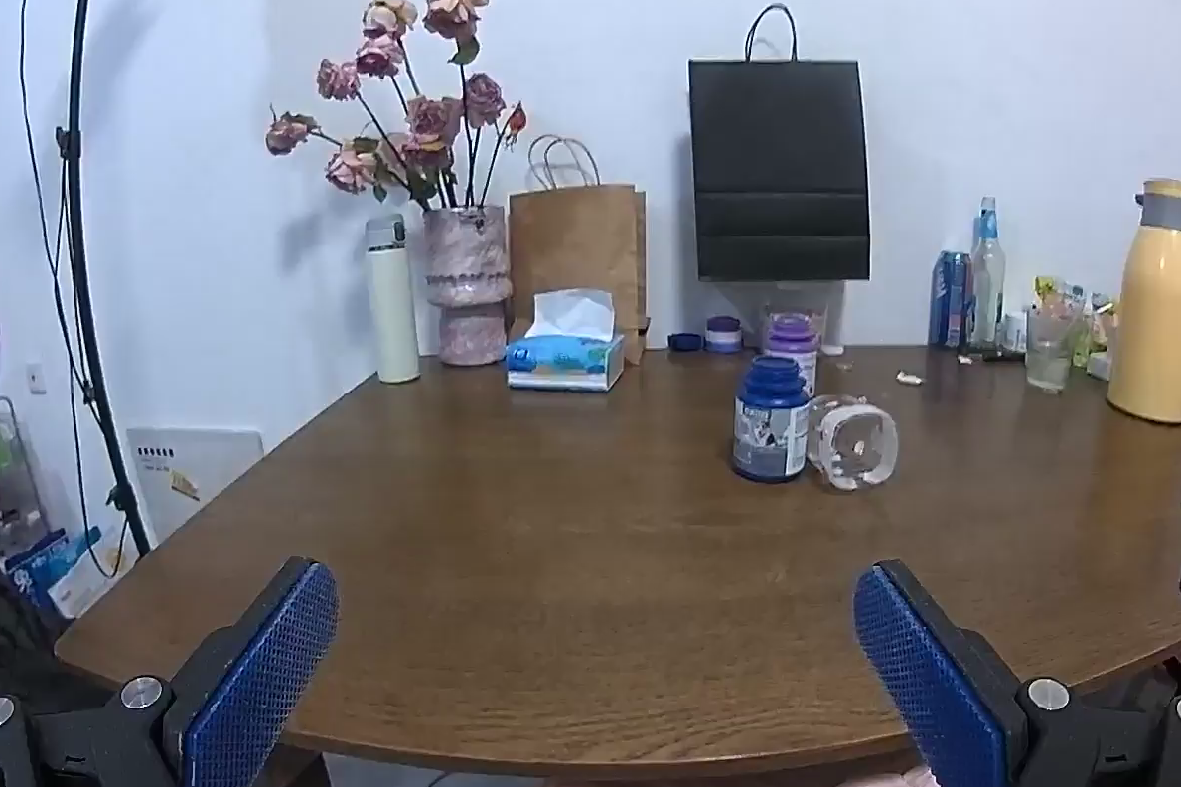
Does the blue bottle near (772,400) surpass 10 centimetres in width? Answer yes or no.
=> No.
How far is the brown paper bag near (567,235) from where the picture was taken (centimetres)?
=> Roughly 88.7 centimetres from the viewpoint.
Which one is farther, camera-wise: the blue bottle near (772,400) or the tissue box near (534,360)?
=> the tissue box
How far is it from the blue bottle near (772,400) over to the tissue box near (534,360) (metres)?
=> approx 0.356 metres
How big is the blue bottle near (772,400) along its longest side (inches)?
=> I'd say 4.1 inches.
